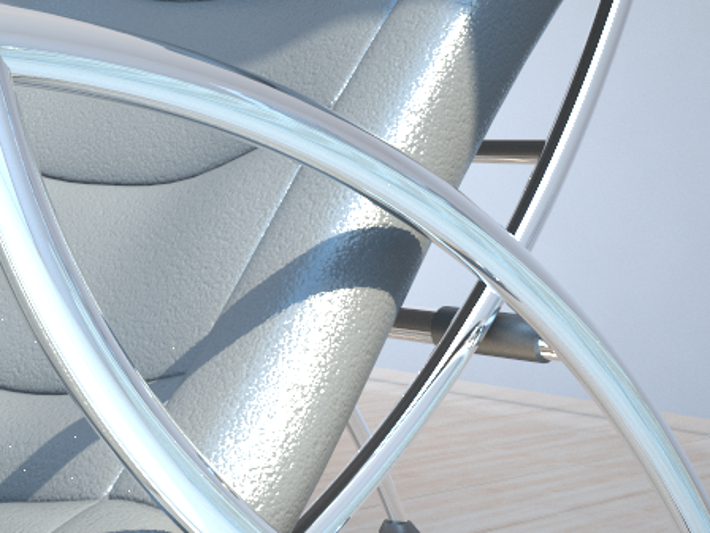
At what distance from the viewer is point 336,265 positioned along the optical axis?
0.82m

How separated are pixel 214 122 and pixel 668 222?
127 inches

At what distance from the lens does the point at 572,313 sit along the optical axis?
0.90 m

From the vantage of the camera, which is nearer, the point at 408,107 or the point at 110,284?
the point at 408,107

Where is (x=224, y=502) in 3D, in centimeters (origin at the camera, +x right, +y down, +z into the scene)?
(-6, 12, 68)

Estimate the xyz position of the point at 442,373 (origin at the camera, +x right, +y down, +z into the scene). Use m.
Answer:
(0.06, 0.07, 0.92)

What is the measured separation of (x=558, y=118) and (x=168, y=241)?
292 mm

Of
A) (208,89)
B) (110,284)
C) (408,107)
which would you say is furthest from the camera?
(110,284)

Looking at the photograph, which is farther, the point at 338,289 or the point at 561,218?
the point at 561,218

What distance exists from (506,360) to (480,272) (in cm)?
330

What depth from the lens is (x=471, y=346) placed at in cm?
93

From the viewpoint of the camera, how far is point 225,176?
37.9 inches

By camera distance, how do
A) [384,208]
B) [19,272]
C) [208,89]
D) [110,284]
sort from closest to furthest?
1. [19,272]
2. [208,89]
3. [384,208]
4. [110,284]

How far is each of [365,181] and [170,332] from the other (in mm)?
200

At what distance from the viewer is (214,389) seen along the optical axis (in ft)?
2.61

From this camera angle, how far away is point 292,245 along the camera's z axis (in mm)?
842

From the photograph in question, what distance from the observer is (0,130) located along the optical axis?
571 mm

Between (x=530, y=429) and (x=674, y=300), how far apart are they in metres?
0.52

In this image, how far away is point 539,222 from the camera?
983 mm

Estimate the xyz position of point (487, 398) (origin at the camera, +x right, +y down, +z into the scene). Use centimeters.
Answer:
(39, 39, 415)

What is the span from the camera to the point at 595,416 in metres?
3.92

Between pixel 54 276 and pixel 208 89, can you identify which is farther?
pixel 208 89

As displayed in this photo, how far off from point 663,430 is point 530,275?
0.68 ft
